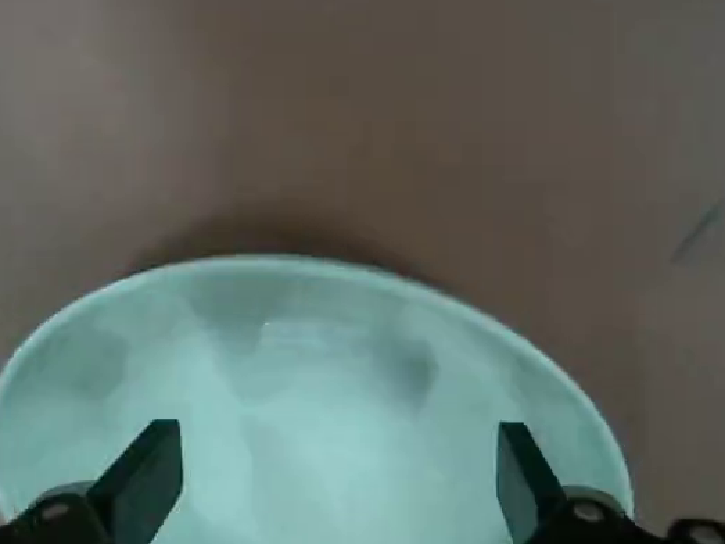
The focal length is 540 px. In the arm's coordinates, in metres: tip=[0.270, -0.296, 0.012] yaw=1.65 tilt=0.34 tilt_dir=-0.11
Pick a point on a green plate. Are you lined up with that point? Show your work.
Green plate: at (329, 387)
Where the gripper would land: (349, 388)
Gap right in the picture: about -0.006 m
Gap up in the picture: about -0.001 m
Picture right, in the arm's axes = (cos(yaw), sin(yaw)) = (cos(1.65), sin(1.65)) = (-0.079, 0.997)
Picture up, in the arm's axes = (-sin(yaw), cos(yaw)) = (-0.997, -0.079)
Move = gap right * picture right + gap up * picture up = -0.006 * (-0.079, 0.997) + (-0.001) * (-0.997, -0.079) = (0.001, -0.006) m
Goal = tip + move = (0.270, -0.296) + (0.001, -0.006) = (0.271, -0.302) m
Distance to move = sqrt(0.001^2 + (-0.006)^2) = 0.006 m
Lined up (within 0.02 m)? 0.006 < 0.02, so yes
